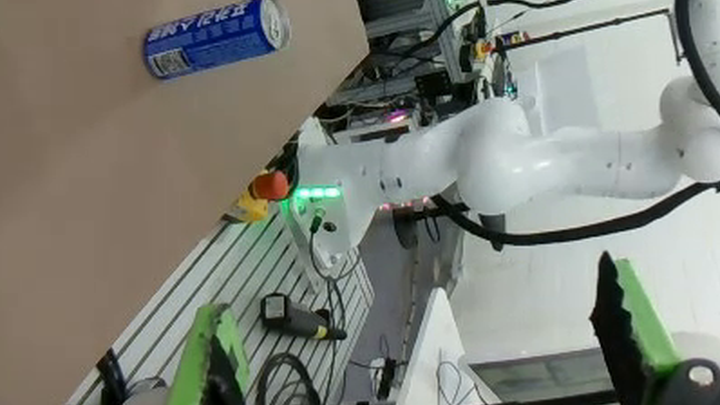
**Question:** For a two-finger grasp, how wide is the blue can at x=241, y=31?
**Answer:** 5.0 cm

